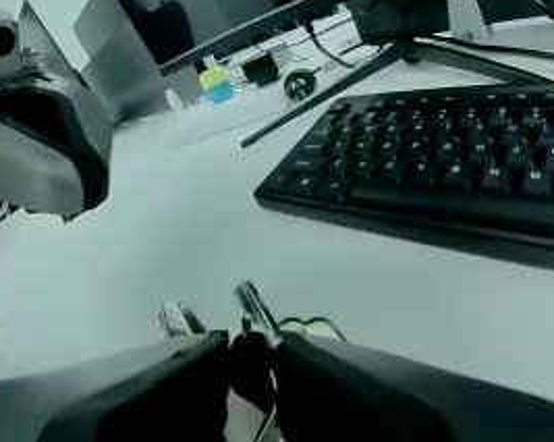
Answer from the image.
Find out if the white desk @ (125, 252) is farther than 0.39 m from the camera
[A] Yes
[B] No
[B] No

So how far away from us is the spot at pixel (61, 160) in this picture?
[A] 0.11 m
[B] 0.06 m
[A] 0.11 m

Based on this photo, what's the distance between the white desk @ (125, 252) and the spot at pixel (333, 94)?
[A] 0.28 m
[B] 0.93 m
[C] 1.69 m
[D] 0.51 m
[A] 0.28 m

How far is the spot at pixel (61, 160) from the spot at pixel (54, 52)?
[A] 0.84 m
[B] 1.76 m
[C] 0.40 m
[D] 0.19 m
[A] 0.84 m

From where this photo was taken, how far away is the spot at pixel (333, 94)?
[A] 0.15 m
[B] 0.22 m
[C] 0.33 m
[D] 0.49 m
[C] 0.33 m

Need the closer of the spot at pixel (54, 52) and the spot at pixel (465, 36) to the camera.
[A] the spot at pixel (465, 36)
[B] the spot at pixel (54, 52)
[A] the spot at pixel (465, 36)

